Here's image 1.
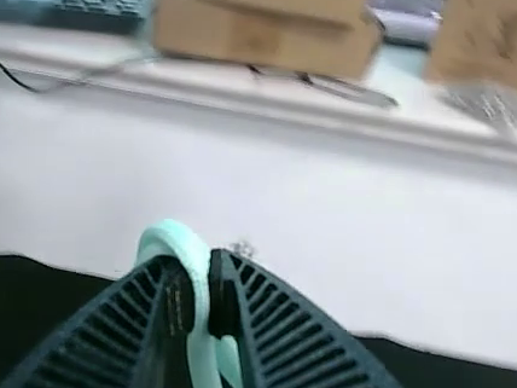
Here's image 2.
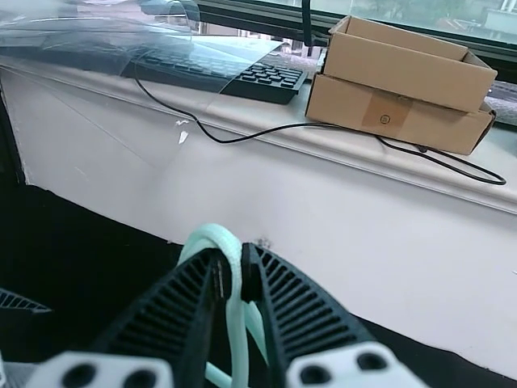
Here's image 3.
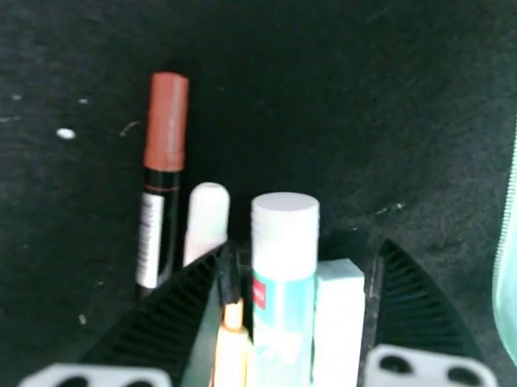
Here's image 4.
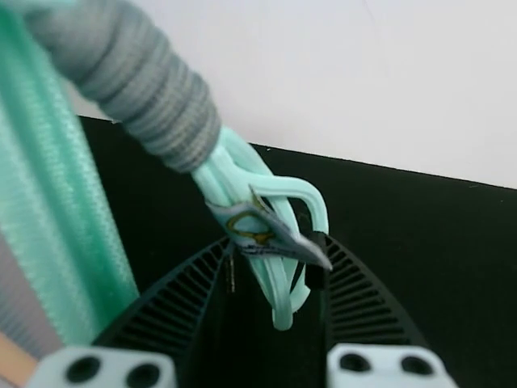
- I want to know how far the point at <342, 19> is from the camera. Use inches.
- 10.2 inches
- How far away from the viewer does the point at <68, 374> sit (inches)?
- 2.8 inches
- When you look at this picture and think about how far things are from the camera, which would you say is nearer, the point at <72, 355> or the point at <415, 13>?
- the point at <72, 355>
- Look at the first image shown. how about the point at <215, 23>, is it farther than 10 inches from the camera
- yep
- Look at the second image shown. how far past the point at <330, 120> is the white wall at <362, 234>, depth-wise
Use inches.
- 2.7 inches
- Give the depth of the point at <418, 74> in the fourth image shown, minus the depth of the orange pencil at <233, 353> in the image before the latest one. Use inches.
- 5.0 inches
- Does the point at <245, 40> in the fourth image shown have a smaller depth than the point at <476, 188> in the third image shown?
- nope
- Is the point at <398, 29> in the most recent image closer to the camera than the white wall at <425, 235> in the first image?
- yep
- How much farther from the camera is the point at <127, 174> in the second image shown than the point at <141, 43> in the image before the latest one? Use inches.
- 19.0 inches
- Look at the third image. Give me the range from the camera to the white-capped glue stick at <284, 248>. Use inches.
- 4.9 inches
